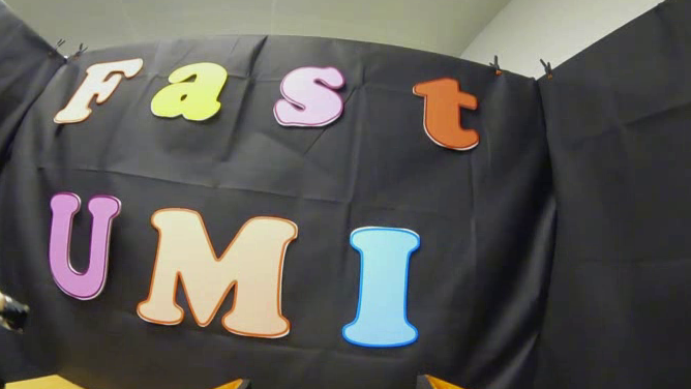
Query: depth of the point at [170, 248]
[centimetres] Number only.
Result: 69.0
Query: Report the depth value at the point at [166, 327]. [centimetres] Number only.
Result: 62.4
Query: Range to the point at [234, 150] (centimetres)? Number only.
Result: 81.9
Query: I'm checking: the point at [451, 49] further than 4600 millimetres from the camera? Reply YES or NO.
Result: NO
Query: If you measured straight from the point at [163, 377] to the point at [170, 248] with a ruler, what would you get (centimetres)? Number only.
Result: 35.7
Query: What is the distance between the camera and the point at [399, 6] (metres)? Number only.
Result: 1.885
